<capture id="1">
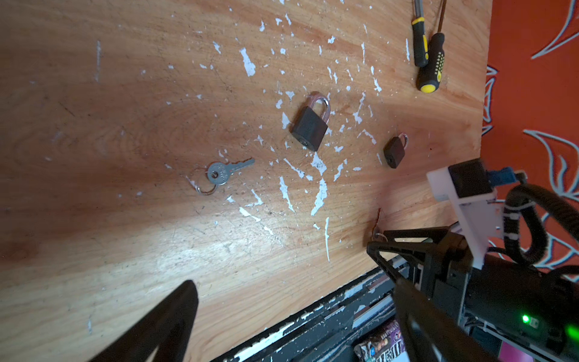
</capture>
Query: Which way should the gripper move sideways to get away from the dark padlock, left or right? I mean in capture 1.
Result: left
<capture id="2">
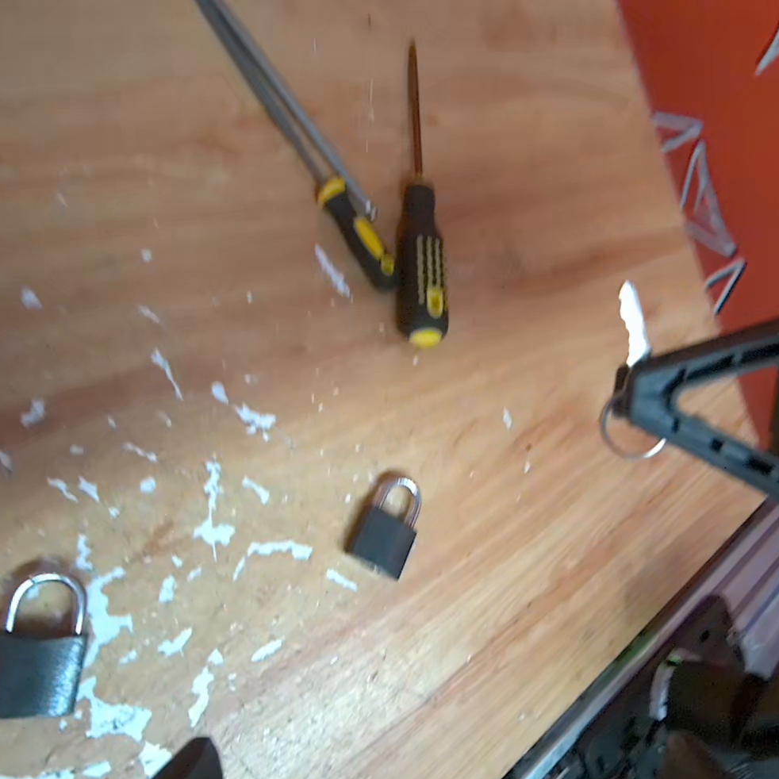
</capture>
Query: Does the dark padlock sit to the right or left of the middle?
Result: left
